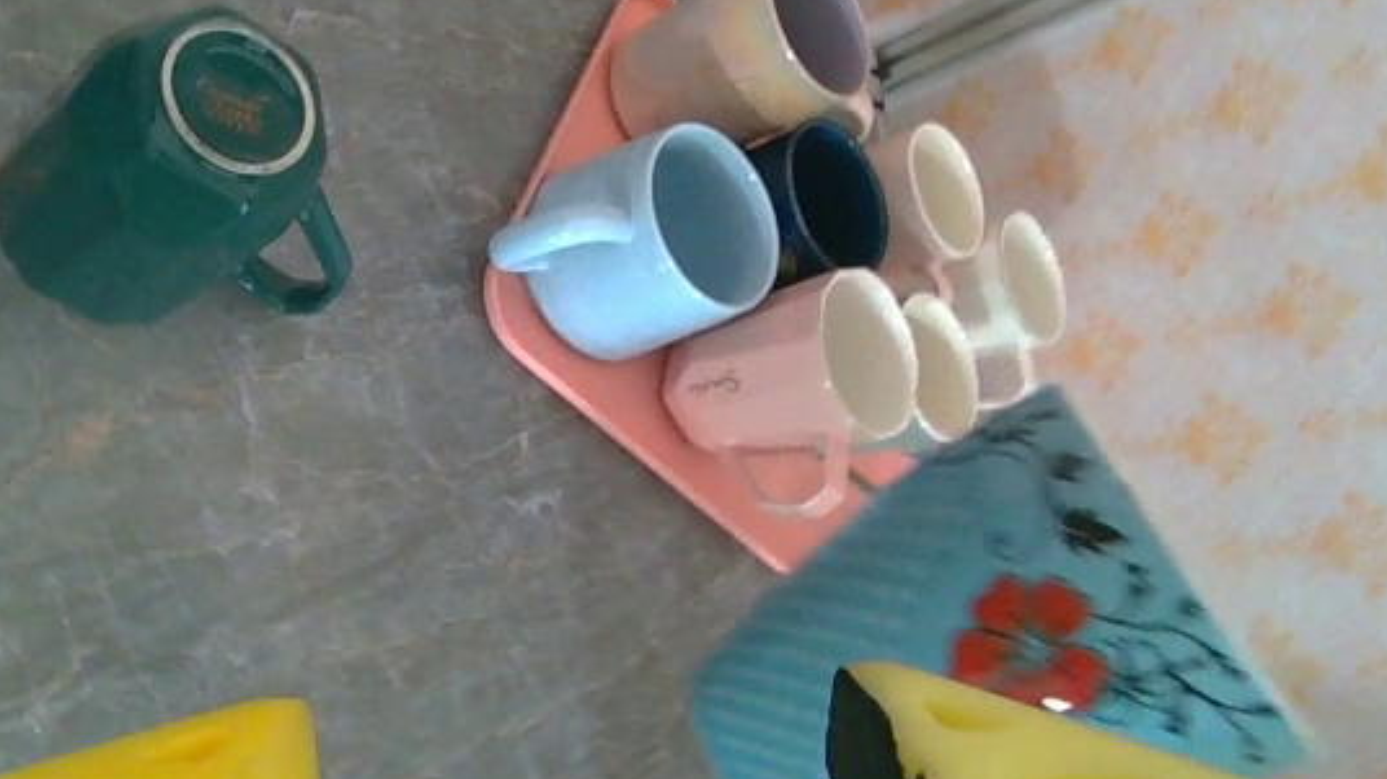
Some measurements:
### Using a heat-style depth colormap where near is light and far is dark, would the light blue mug at (648, 247) or the dark green mug at (182, 151) be the lighter patch? Answer the dark green mug at (182, 151) or the light blue mug at (648, 247).
the dark green mug

### After rotating the image 180 degrees, is the dark green mug at (182, 151) on the left or right of the light blue mug at (648, 247)?
right

### Swiping on a touchscreen showing this image from the dark green mug at (182, 151) straight over to the light blue mug at (648, 247), would the swipe go left or right?
right

